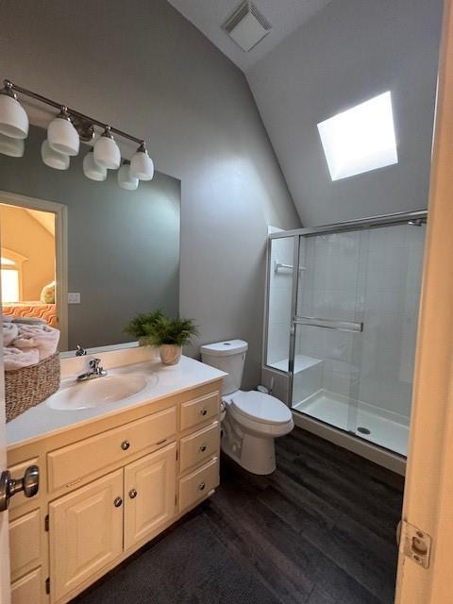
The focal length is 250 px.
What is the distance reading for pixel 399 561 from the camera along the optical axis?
40 cm

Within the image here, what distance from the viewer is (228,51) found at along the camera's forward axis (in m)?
1.94

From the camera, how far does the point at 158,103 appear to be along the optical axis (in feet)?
5.40

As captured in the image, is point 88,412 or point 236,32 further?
point 236,32

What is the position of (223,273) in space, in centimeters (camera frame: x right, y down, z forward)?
(-3, -25, 217)

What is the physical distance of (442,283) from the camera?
36 cm

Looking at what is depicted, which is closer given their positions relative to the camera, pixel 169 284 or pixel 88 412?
pixel 88 412

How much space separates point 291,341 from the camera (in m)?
2.59

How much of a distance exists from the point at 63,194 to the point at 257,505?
6.88 feet

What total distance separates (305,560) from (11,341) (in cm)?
169

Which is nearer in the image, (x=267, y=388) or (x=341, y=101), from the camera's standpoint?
(x=341, y=101)

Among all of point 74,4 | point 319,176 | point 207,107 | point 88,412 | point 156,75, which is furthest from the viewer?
point 319,176

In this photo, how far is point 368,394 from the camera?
255 centimetres

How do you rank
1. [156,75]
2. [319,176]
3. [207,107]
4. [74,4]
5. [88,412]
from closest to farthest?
1. [88,412]
2. [74,4]
3. [156,75]
4. [207,107]
5. [319,176]

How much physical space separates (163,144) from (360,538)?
2.62 metres

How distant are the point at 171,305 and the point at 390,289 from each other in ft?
6.74

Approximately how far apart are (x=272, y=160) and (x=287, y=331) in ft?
5.85

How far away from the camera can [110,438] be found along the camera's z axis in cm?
106

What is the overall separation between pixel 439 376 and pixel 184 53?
7.70ft

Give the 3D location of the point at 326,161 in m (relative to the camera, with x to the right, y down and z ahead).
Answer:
(0.90, -1.27, 2.29)

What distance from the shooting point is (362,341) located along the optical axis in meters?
2.54

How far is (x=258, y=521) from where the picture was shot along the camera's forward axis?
4.72 ft

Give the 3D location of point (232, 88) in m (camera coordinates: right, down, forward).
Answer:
(0.05, -1.74, 2.06)
